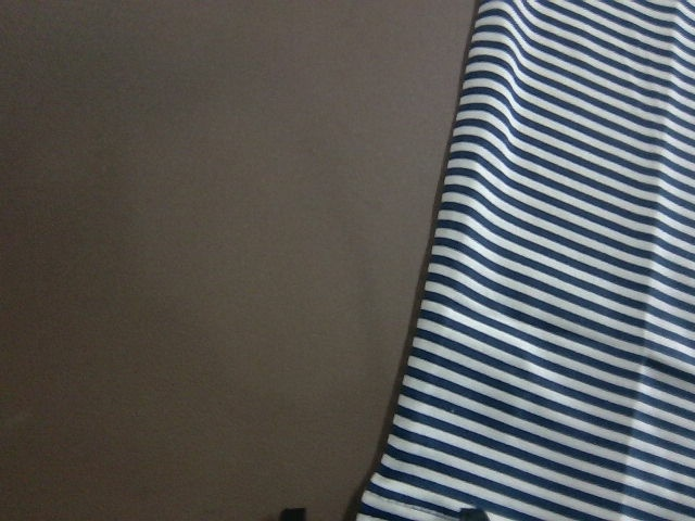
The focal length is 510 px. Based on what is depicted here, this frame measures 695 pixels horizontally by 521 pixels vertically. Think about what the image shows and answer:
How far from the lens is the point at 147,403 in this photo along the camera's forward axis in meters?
0.15

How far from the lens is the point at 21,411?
0.15 meters

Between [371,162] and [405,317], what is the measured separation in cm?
5.5

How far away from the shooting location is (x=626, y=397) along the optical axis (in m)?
0.17

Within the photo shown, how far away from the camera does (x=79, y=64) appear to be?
16.6 cm

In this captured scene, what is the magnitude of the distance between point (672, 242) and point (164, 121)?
0.612 feet

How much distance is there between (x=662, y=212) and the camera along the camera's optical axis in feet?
0.62

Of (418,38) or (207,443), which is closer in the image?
(207,443)

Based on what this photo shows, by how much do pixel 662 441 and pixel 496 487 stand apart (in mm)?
62

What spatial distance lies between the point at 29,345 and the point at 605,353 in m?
0.19

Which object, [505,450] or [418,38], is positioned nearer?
[505,450]

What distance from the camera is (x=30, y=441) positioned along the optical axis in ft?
0.48

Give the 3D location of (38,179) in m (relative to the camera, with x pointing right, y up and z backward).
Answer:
(-0.097, 0.026, -0.157)

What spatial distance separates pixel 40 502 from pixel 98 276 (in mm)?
66

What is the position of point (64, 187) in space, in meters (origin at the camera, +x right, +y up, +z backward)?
(-0.089, 0.024, -0.158)

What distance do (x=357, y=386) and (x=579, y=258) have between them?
0.301 ft

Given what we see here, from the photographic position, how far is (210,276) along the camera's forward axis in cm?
16.0

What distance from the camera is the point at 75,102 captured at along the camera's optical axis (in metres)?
0.16

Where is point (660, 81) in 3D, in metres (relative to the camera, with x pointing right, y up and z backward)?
(0.123, 0.071, -0.197)

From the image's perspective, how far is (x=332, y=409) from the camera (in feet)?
0.52
